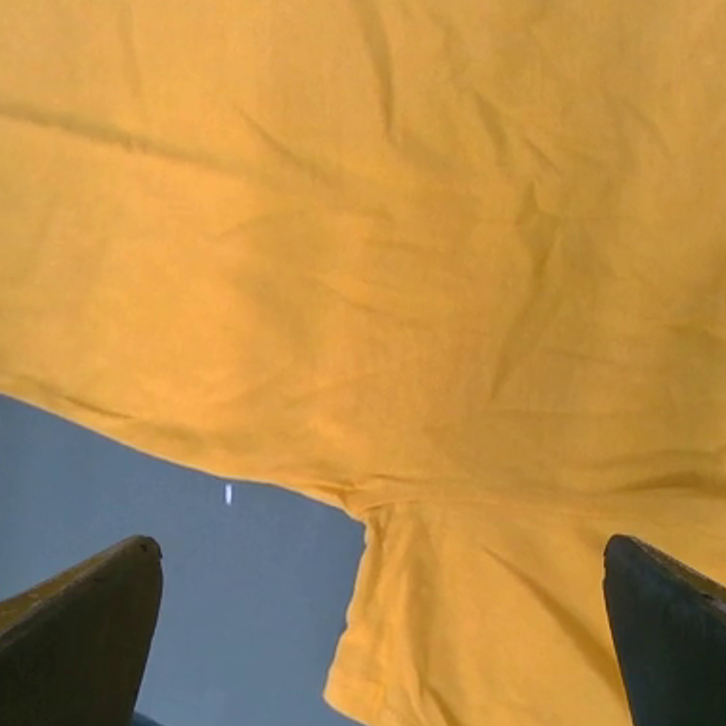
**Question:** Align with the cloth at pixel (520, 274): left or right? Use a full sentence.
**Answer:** To line up with the cloth, the gripper must shift right.

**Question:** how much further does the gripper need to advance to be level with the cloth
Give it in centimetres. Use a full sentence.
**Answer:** The along-axis distance from the fingertips to the cloth works out to 10.6 cm.

